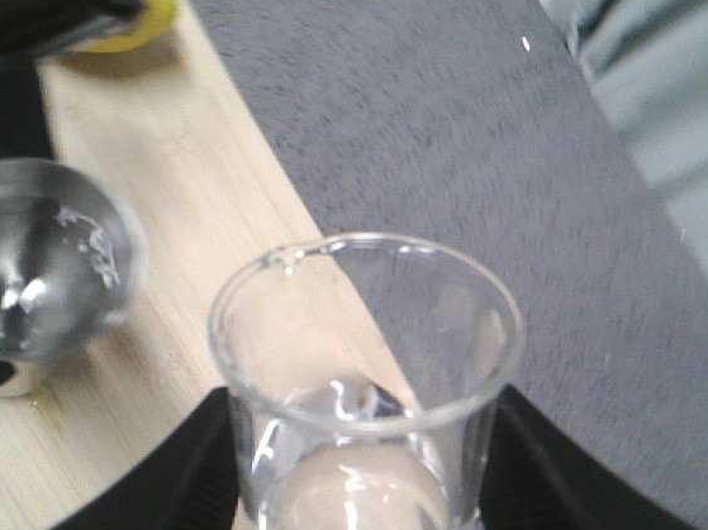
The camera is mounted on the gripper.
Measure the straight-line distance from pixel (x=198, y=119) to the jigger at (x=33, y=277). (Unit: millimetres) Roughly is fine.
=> 185 mm
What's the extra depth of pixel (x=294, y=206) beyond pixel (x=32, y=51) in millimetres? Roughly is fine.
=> 154 mm
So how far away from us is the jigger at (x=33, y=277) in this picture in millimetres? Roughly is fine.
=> 147 mm
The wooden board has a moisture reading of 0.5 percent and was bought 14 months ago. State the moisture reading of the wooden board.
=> The wooden board's moisture reading is 0.5 percent.
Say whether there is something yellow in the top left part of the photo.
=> Yes, part of a yellow object is visible there.
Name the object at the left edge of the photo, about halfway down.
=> A shiny metal cup
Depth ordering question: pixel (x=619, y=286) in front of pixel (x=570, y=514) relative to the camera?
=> no
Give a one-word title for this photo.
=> Glassware
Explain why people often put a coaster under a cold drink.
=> A coaster catches condensation so that it doesn't leave a water ring on the table.
